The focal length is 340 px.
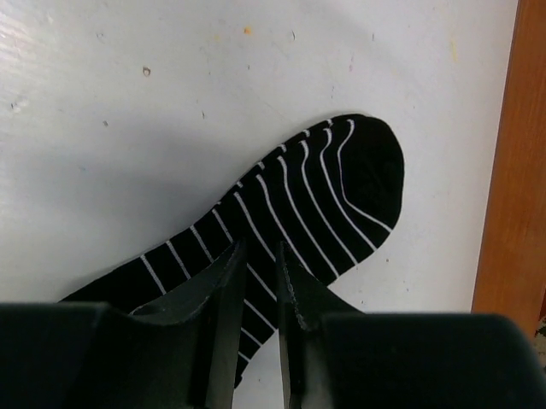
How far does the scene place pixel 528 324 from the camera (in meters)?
0.27

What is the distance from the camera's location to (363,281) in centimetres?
20.8

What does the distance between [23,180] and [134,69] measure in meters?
0.05

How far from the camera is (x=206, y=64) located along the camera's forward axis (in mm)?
125

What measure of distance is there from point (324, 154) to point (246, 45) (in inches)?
2.30

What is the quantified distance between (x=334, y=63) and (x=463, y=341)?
148mm

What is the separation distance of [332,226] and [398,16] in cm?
11.3

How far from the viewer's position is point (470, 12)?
202 mm

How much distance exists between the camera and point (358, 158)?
168 millimetres

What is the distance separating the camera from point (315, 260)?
0.17 m

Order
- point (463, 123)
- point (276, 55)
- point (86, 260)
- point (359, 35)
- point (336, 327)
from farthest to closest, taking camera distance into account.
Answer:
1. point (463, 123)
2. point (359, 35)
3. point (276, 55)
4. point (86, 260)
5. point (336, 327)

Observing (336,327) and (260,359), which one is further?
(260,359)

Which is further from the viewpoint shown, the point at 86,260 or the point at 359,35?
the point at 359,35

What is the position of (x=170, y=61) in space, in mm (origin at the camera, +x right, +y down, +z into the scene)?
(-36, -51, 118)

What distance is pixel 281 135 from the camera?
15.0 cm

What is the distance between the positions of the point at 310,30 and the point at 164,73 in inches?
2.67

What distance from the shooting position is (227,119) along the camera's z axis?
0.13 meters

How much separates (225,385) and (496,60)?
0.867 ft

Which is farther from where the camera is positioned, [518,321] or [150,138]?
[518,321]

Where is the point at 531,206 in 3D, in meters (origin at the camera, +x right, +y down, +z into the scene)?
(0.193, 0.001, 0.247)

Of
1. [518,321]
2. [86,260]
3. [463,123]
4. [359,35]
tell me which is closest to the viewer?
[86,260]

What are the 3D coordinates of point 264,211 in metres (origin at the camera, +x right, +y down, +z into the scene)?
(-0.004, 0.003, 0.148)

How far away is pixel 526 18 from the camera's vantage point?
227mm
